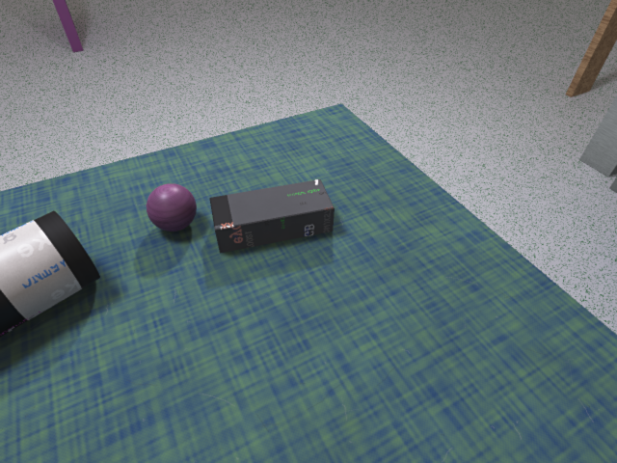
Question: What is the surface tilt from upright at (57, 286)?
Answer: ~1 degree.

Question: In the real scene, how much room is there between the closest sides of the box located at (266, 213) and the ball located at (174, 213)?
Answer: ~1.3 cm.

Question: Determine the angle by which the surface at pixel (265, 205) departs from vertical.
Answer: ~90 degrees.

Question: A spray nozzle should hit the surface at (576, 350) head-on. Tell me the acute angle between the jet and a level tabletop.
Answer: ~90 degrees.

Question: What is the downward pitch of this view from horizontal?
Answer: ~45 degrees.

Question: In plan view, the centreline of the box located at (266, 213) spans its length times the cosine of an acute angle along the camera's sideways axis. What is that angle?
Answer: ~16 degrees.

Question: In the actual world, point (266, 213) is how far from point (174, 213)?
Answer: ~7.8 cm.

